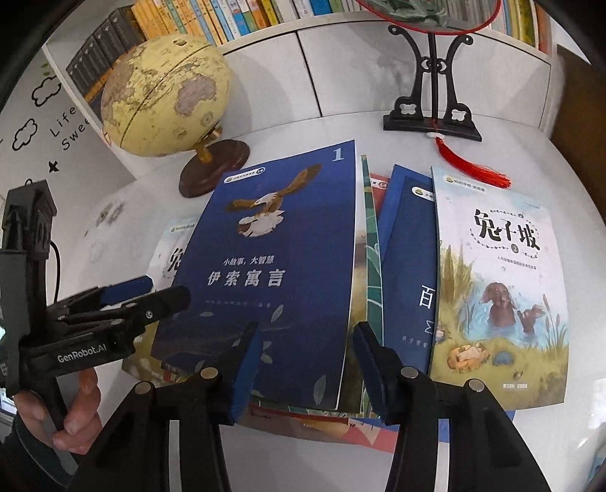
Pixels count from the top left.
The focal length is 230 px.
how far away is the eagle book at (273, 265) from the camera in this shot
16.5 cm from the camera.

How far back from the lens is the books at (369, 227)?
The camera is 15.9 cm from the books at (369, 227).

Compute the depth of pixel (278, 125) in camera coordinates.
Maybe 37.4 cm.

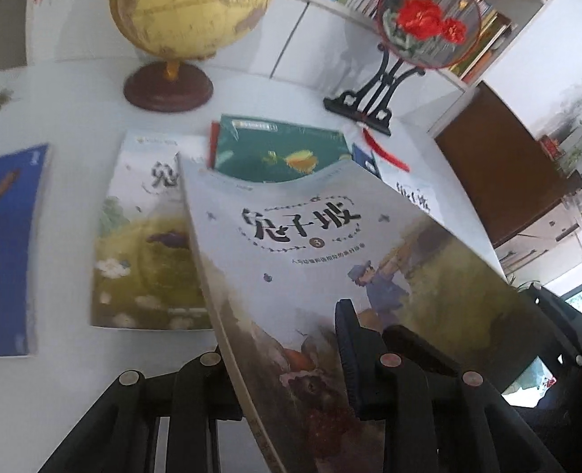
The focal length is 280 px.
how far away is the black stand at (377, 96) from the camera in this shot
46.1 cm from the camera.

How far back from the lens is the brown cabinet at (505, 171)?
The camera is 49.6 cm from the brown cabinet at (505, 171).

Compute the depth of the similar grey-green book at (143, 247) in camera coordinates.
Maybe 21.6 cm.

